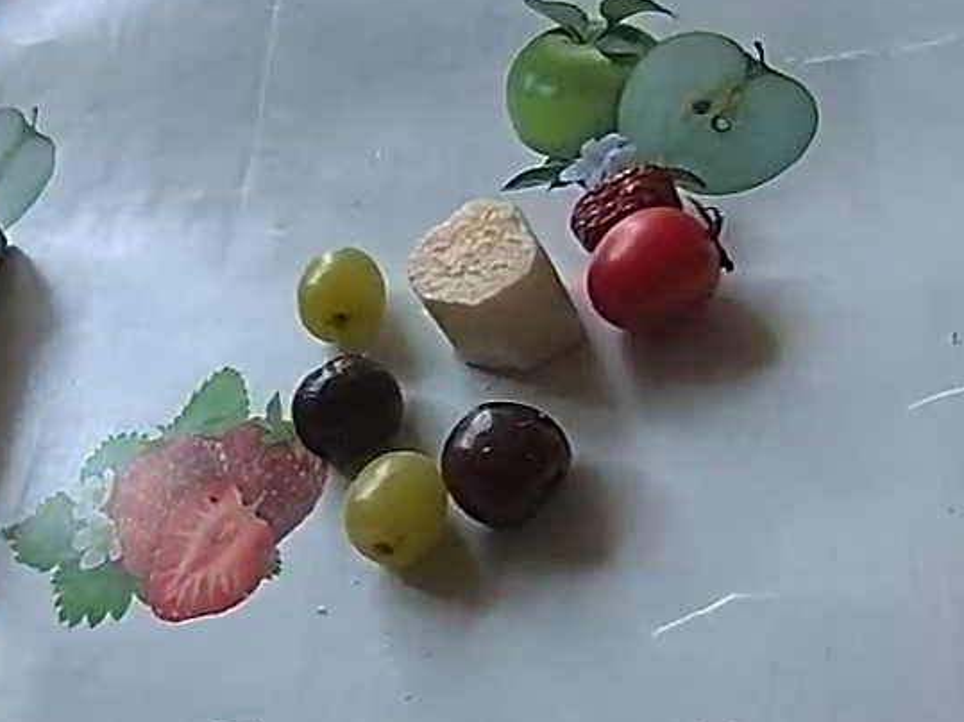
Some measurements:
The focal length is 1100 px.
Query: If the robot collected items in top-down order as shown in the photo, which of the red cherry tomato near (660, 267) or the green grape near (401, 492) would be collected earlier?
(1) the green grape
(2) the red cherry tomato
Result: (2) the red cherry tomato
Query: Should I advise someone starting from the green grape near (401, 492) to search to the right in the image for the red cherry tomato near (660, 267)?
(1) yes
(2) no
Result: (1) yes
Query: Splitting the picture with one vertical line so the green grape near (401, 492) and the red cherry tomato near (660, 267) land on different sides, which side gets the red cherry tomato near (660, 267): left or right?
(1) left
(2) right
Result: (2) right
